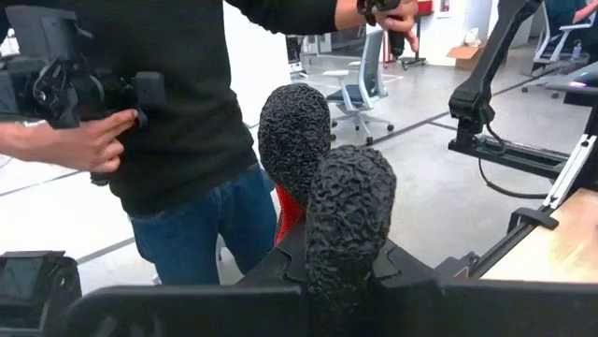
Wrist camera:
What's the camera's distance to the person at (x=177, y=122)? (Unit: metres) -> 0.532 metres
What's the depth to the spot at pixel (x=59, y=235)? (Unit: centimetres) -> 215.4 centimetres
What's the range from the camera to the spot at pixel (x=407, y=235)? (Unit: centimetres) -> 175.9 centimetres
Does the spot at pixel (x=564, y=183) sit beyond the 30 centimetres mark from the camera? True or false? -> True
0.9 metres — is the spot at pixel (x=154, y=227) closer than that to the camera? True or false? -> True
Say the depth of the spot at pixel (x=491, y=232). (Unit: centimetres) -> 169.3 centimetres
